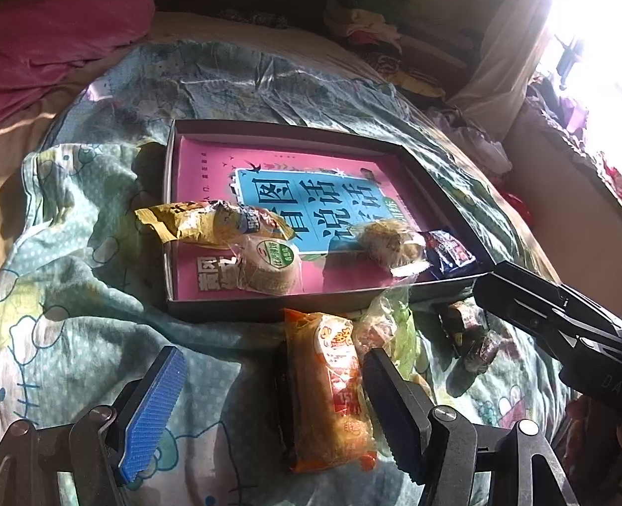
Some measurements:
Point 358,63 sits 1.010 meters from the camera.
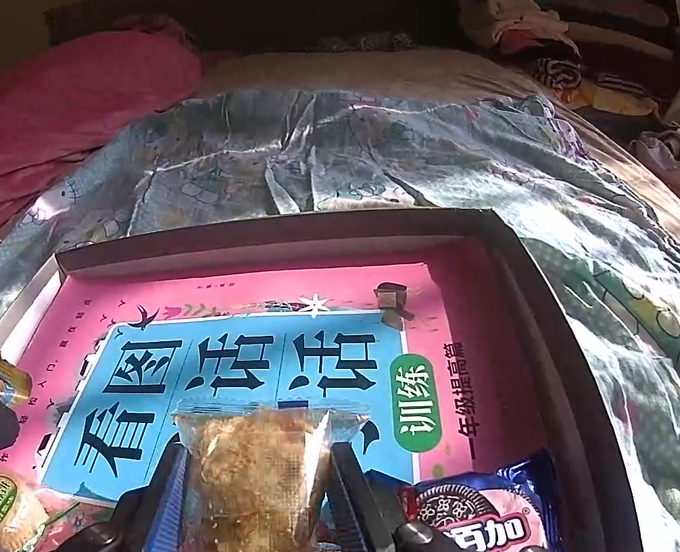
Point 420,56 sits 1.239 meters from the camera.
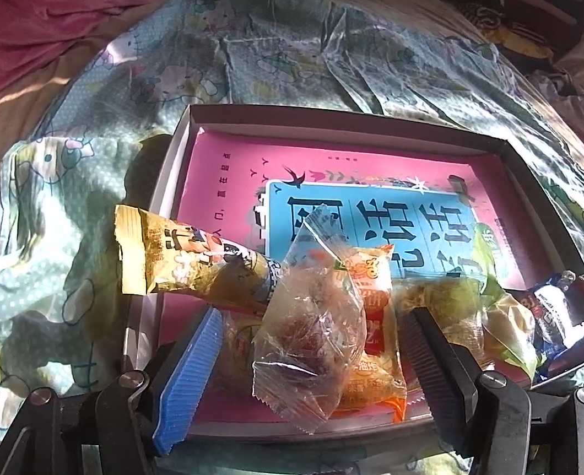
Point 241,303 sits 0.156 meters from the camera.
